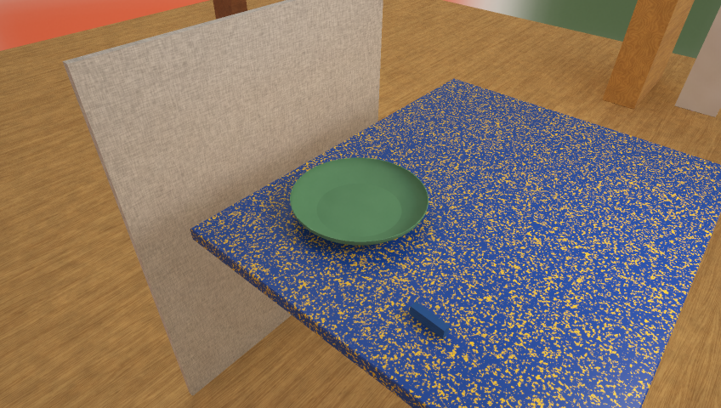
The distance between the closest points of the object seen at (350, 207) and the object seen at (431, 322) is 13.7 cm.
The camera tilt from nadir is 52°.
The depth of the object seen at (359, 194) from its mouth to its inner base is 3.4 cm.
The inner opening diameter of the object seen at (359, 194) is 27.4 cm.
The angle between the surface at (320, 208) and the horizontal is 1°.
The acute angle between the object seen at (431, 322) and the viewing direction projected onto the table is 46°.
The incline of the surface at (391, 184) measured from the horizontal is 21°.
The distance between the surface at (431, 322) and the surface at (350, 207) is 32.7 cm.
